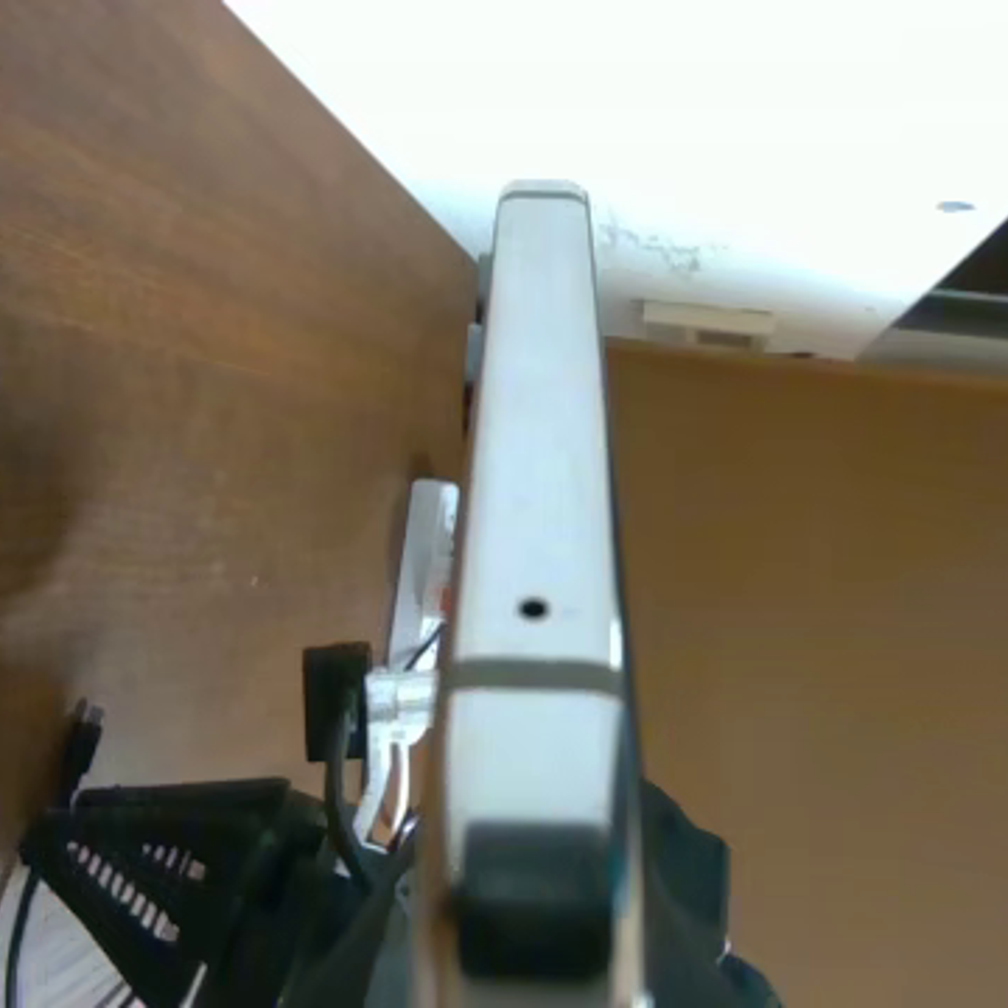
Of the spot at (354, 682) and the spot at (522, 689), the spot at (522, 689) is higher.
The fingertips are 211 millimeters off the tabletop.
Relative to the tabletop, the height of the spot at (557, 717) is 215 millimeters.
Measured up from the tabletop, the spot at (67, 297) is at 0 millimeters.
